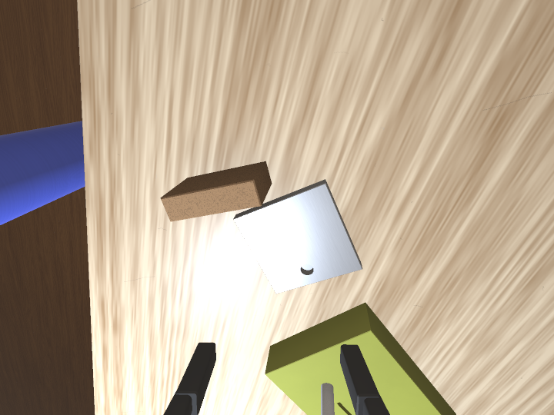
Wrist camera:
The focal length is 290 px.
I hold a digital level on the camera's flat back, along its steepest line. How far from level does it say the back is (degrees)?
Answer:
26
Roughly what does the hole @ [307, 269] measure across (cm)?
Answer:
1
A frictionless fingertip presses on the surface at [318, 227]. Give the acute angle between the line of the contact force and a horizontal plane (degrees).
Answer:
90
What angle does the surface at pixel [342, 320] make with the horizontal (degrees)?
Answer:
90
